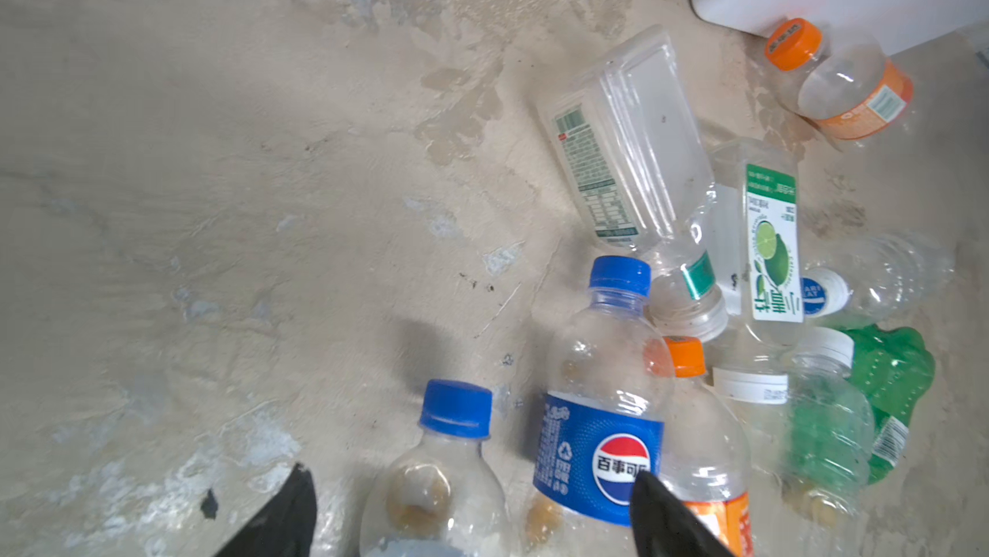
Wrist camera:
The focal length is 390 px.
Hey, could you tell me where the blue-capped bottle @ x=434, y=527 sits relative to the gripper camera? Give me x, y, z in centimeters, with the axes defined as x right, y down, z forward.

(-1.4, 9.1, 14.4)

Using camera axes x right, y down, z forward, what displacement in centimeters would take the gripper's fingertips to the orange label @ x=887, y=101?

(32.5, -17.1, 20.7)

